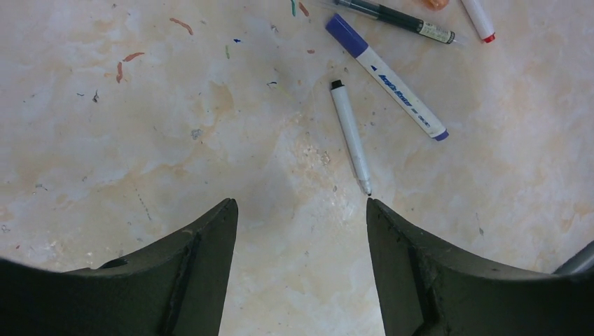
Along the approach axis, how far is the pen located at (339, 28) ahead of the jaws? (Unit: centimetres)
Answer: 12.0
Must the jaws be moved left so they line up with the pen located at (339, 28)? Answer yes or no.
Answer: No.
